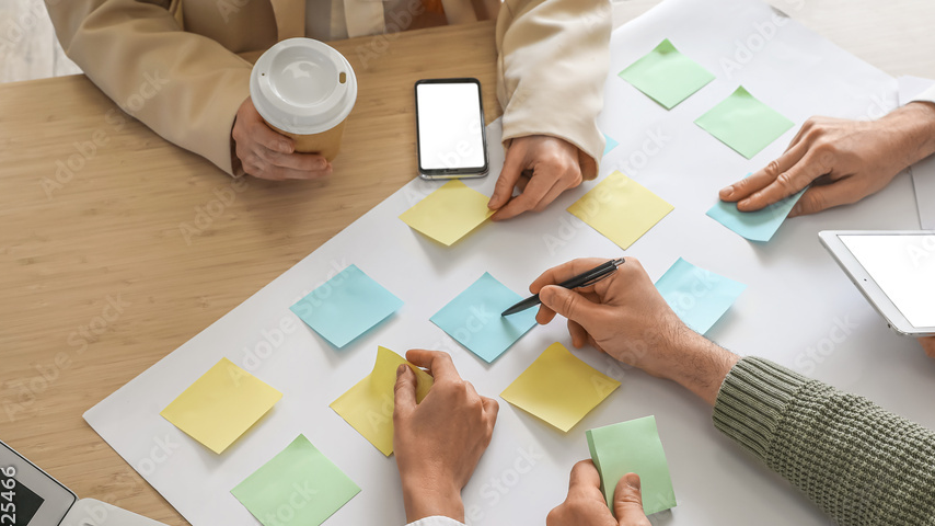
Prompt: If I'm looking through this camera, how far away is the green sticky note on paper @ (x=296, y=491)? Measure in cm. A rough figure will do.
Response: 71 cm.

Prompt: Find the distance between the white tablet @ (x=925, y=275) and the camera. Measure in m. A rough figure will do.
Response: I'd estimate 0.80 m.

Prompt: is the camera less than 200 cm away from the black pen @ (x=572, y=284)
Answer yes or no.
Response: yes

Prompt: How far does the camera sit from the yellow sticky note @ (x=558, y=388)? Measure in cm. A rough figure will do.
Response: About 77 cm from the camera.

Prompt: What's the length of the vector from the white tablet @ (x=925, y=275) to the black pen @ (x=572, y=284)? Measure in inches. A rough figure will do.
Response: I'd say 12 in.

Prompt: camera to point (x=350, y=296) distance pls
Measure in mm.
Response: It's about 798 mm away.

